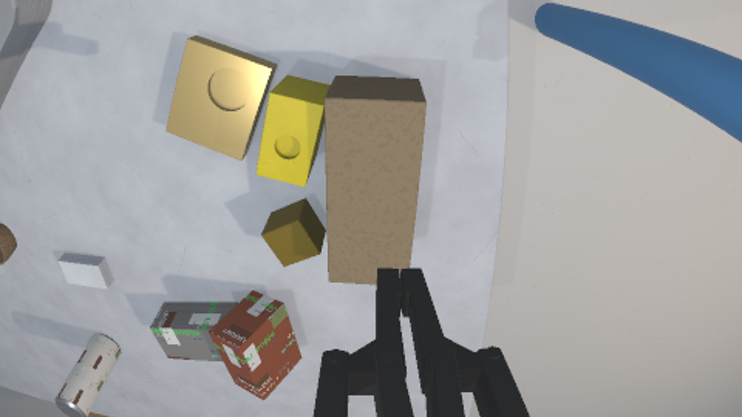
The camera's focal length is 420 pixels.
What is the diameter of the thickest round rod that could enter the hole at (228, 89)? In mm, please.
38
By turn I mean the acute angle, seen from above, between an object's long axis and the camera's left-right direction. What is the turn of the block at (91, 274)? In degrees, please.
2
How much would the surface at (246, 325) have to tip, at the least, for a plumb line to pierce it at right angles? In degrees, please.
90
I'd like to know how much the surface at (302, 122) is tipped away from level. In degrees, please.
0
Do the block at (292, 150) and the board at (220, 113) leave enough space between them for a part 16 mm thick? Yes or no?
No.
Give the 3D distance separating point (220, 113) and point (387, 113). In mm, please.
148
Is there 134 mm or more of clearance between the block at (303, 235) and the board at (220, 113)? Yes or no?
No.
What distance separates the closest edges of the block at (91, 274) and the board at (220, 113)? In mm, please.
218
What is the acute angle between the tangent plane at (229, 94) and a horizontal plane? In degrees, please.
0
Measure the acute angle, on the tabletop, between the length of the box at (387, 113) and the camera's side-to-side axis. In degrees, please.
88
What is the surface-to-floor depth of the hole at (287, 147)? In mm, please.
5
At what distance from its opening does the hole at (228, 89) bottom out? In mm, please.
5
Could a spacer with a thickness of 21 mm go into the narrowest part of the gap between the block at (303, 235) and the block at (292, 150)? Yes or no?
Yes.
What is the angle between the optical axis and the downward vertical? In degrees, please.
31
